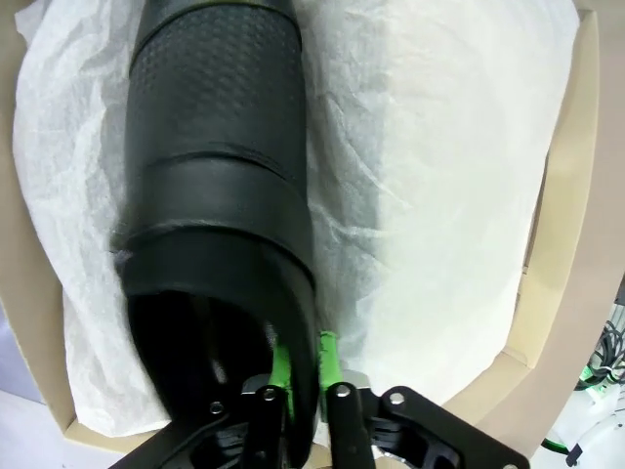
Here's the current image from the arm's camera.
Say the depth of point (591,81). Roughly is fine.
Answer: approx. 20 centimetres
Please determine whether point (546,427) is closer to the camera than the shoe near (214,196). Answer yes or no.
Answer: no
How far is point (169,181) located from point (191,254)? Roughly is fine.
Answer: approx. 2 centimetres
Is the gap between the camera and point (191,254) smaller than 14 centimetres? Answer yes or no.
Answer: yes
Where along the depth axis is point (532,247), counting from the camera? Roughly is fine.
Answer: approx. 28 centimetres
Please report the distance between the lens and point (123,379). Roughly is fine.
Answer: approx. 19 centimetres
